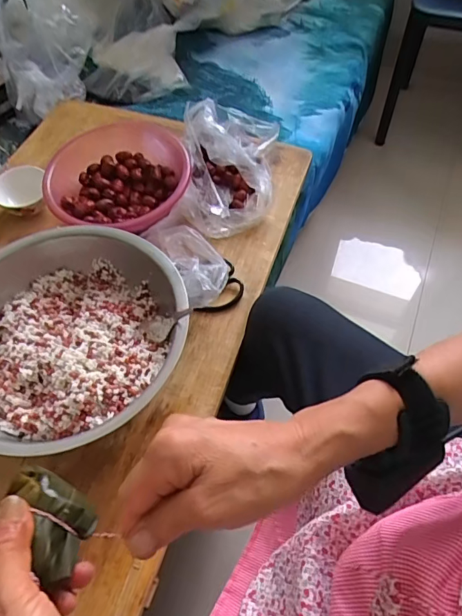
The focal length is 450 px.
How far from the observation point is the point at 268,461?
247mm

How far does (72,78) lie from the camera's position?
0.950 metres

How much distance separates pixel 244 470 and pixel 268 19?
1.138 metres

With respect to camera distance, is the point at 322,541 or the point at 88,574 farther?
the point at 322,541

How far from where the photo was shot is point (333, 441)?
10.01 inches

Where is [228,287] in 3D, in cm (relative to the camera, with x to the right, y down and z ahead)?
(-0.3, -3.0, 68.1)

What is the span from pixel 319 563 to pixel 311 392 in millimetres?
181

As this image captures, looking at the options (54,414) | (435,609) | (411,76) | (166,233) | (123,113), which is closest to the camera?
(435,609)

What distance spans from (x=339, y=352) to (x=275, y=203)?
0.317 metres

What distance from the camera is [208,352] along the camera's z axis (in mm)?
623

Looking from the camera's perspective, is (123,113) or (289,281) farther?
(289,281)

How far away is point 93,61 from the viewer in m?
1.028

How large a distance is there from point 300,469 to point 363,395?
60mm

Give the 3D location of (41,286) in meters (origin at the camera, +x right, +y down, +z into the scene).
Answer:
(-0.278, -0.031, 0.657)

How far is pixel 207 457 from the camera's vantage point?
24.7 cm

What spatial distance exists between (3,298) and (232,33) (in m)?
0.831

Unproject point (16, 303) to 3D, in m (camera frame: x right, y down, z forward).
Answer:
(-0.302, -0.006, 0.635)

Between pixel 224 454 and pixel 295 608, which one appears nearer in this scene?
pixel 224 454

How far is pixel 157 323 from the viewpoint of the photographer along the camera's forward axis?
60.6cm

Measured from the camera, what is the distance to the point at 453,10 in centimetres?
107.0

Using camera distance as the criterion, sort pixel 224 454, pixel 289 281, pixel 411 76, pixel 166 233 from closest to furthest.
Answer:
pixel 224 454, pixel 166 233, pixel 411 76, pixel 289 281

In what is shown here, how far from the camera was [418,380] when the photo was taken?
0.278m

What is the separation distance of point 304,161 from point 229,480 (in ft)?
2.330
